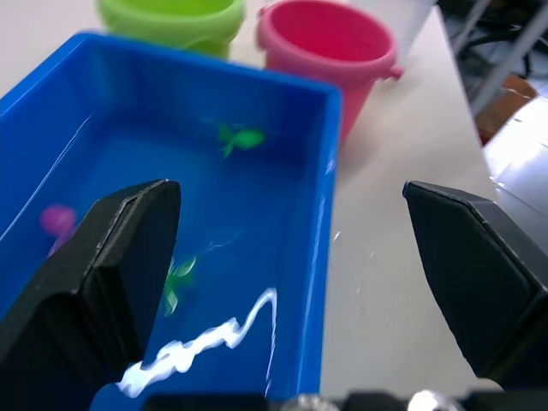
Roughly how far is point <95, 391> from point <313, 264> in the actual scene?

approx. 0.116m

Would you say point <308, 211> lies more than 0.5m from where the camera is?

no

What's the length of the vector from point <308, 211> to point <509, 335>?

approx. 0.142m

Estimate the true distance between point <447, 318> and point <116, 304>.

approx. 0.073m

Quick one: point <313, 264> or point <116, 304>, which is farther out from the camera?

point <313, 264>

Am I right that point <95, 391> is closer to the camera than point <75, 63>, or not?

yes

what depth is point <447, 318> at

approx. 0.078m

